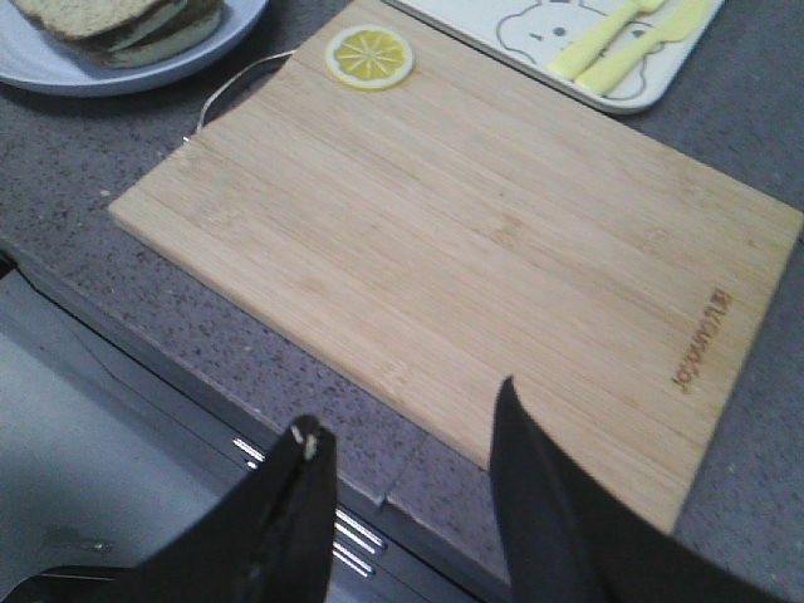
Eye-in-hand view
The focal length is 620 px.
### How far apart are the fingertips and the wooden cutting board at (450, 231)?
~24.4 cm

